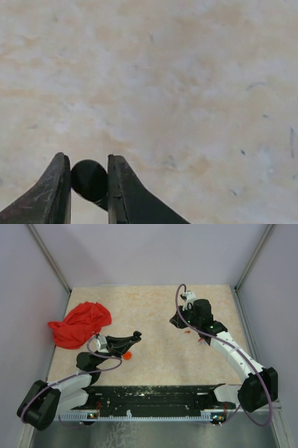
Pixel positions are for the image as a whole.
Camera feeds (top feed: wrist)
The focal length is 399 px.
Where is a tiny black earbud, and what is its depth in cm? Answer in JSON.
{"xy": [89, 179], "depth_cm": 14.0}
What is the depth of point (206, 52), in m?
0.357
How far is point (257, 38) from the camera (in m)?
0.346
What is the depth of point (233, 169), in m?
0.331
